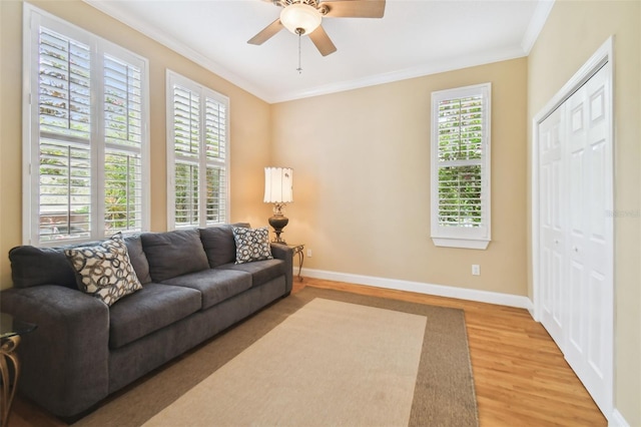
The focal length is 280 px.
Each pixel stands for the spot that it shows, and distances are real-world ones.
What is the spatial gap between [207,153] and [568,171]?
12.0 ft

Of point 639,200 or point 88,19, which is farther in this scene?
point 88,19

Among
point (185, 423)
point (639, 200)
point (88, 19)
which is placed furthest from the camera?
point (88, 19)

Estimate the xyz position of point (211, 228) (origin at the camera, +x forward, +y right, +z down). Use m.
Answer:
(3.29, -1.28, 0.17)

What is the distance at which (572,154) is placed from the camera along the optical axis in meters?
2.07

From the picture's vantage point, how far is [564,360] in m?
2.16

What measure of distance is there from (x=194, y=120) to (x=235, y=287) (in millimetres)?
2076

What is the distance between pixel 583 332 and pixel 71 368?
3.11m

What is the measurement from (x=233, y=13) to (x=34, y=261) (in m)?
2.54

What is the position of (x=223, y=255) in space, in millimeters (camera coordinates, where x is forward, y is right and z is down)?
(3201, -1106, 476)

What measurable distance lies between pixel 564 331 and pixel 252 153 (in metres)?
4.14

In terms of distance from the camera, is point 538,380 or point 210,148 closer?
point 538,380

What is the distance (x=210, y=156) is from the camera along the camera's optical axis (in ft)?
11.9

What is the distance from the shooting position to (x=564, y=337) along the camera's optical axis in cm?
221

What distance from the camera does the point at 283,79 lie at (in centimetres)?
405

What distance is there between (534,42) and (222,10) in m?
3.12

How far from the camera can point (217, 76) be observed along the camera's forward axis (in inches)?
145

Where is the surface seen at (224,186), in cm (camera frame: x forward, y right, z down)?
(387, -132, -37)

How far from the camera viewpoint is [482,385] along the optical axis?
1870 mm

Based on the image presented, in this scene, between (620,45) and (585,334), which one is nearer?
(620,45)

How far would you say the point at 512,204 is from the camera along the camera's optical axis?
3.26m

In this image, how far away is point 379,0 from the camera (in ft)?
6.22

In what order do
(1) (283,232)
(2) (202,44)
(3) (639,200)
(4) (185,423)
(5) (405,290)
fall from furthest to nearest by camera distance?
1. (1) (283,232)
2. (5) (405,290)
3. (2) (202,44)
4. (4) (185,423)
5. (3) (639,200)
